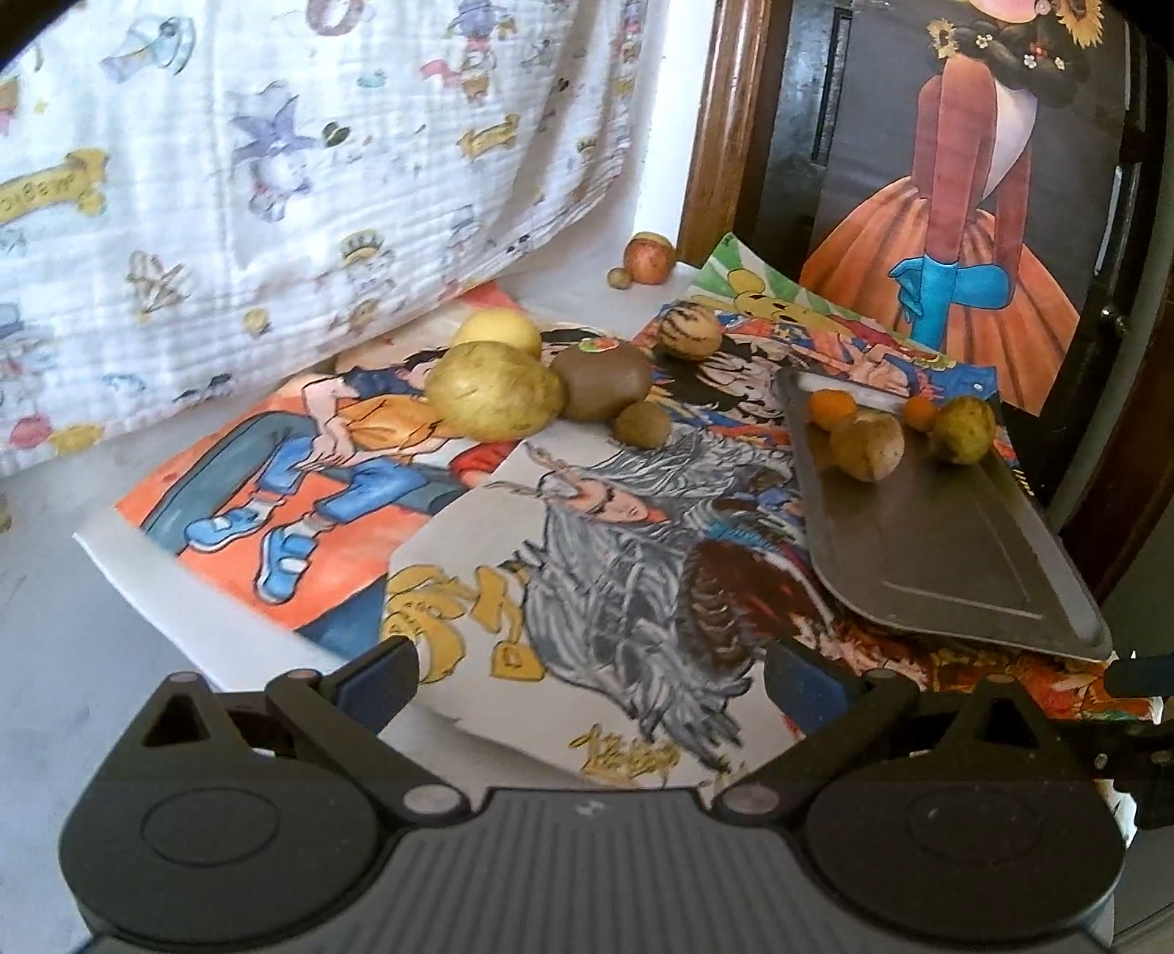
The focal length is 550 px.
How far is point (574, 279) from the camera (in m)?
0.59
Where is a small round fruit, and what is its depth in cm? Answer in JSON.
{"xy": [642, 425], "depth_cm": 29.5}
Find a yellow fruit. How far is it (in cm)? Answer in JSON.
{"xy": [507, 326], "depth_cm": 31.0}
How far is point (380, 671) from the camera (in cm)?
11.1
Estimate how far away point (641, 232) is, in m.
0.68
